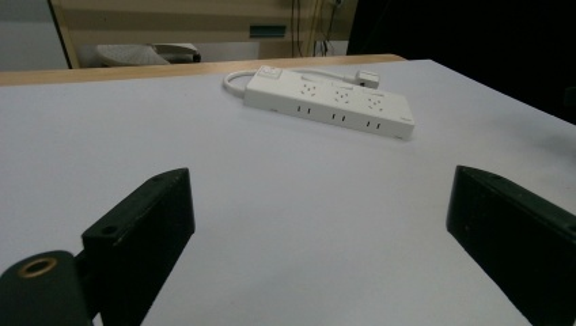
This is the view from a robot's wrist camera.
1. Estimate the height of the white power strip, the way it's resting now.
1.1 inches.
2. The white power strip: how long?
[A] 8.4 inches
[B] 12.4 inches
A
